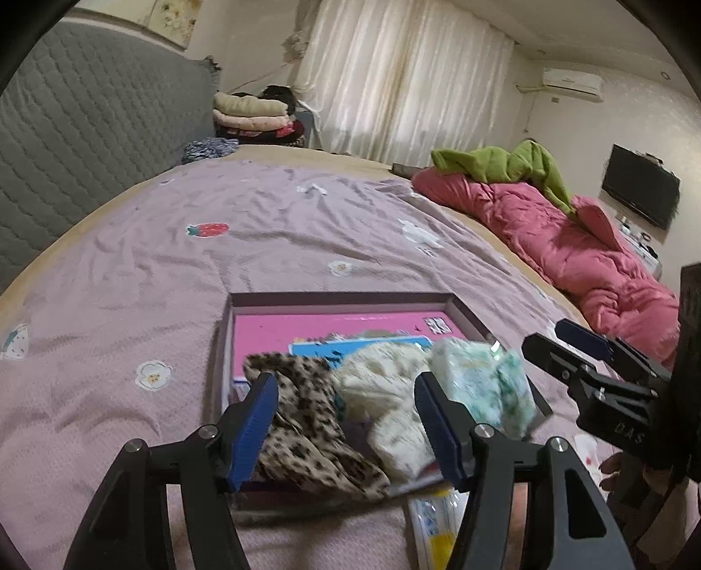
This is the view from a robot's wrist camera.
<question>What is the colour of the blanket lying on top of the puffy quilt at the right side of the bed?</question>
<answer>Green</answer>
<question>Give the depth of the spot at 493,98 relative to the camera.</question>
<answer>Approx. 91.4 in</answer>
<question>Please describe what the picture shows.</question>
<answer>Two black gripper arms are positioned over a bed in a bedroom, in front of an open box holding several crumpled cloths, with folded bedding, curtains and a wall-mounted screen in the background.</answer>
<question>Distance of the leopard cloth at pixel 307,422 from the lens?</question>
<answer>Approx. 5.4 in</answer>
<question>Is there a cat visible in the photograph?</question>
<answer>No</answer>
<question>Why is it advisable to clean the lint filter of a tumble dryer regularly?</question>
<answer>Accumulated lint restricts airflow and may create a fire hazard.</answer>
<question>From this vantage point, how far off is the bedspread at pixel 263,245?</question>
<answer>Approx. 16.4 in</answer>
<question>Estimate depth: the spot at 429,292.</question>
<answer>Approx. 14.4 in</answer>
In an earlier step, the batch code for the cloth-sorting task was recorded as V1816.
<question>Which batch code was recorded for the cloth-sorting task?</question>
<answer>V1816</answer>
